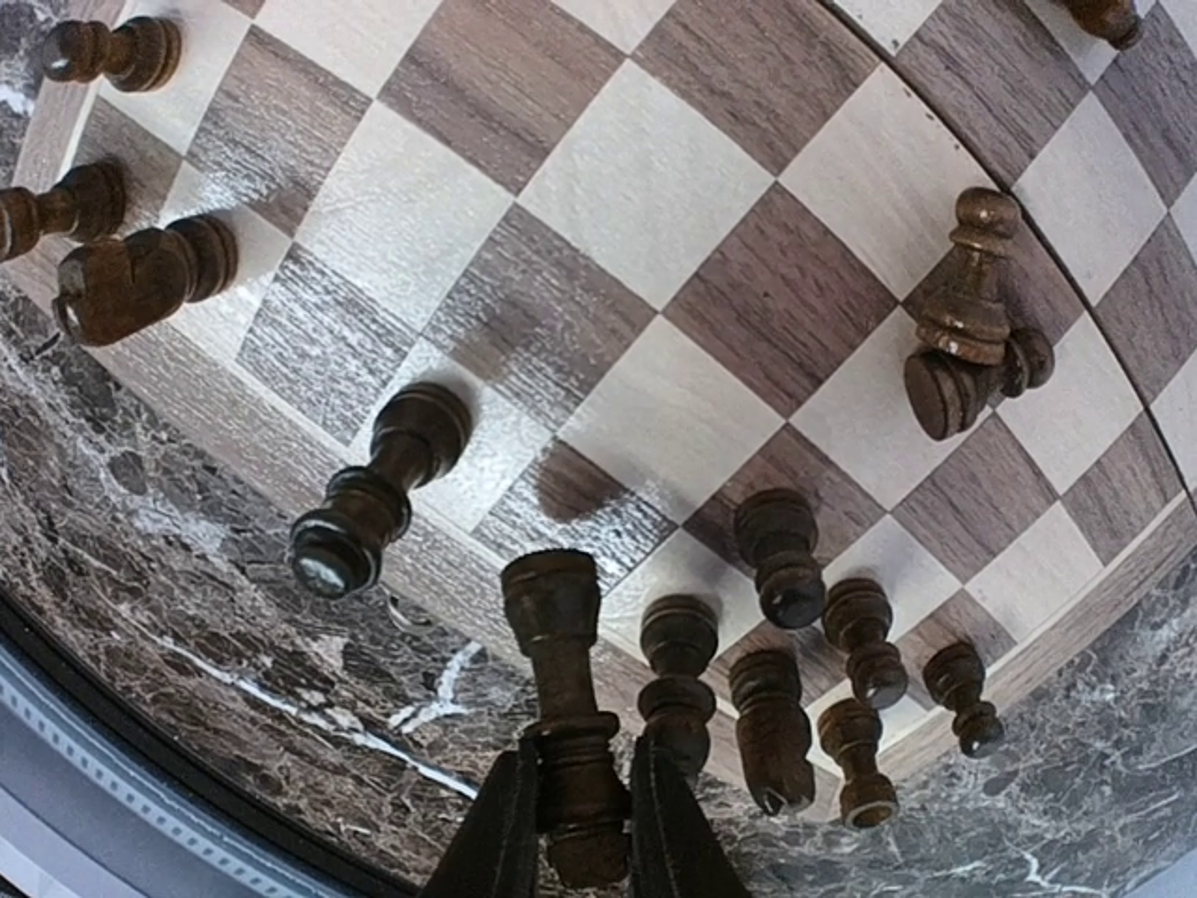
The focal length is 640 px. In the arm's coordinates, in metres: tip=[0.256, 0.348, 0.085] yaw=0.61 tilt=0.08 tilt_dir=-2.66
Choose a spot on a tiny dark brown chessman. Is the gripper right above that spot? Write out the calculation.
Tiny dark brown chessman: pixel (343, 537)
Spot straight below the gripper: (601, 603)
Gap right in the picture ≈ -0.031 m
Gap up in the picture ≈ 0.043 m
Picture right, in the arm's axes = (cos(yaw), sin(yaw)) = (cos(0.61), sin(0.61)) = (0.820, 0.573)
Picture up, in the arm's axes = (-sin(yaw), cos(yaw)) = (-0.573, 0.820)
Move = gap right · picture right + gap up · picture up = -0.031 · (0.820, 0.573) + 0.043 · (-0.573, 0.820) = (-0.050, 0.017) m
Goal = tip + move = (0.256, 0.348) + (-0.050, 0.017) = (0.206, 0.365) m
Length of the move = √((-0.050)² + 0.017²) = 0.053 m
Lined up (within 0.02 m)? 0.053 ≥ 0.02, so no
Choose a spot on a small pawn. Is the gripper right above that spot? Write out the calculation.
Small pawn: pixel (954, 674)
Spot straight below the gripper: (601, 603)
Gap right in the picture ≈ 0.084 m
Gap up in the picture ≈ -0.014 m
Picture right, in the arm's axes = (cos(yaw), sin(yaw)) = (cos(0.61), sin(0.61)) = (0.820, 0.573)
Picture up, in the arm's axes = (-sin(yaw), cos(yaw)) = (-0.573, 0.820)
Move = gap right · picture right + gap up · picture up = 0.084 · (0.820, 0.573) + (-0.014) · (-0.573, 0.820) = (0.077, 0.037) m
Goal = tip + move = (0.256, 0.348) + (0.077, 0.037) = (0.333, 0.385) m
Length of the move = √(0.077² + 0.037²) = 0.085 m
Lined up (within 0.02 m)? 0.085 ≥ 0.02, so no
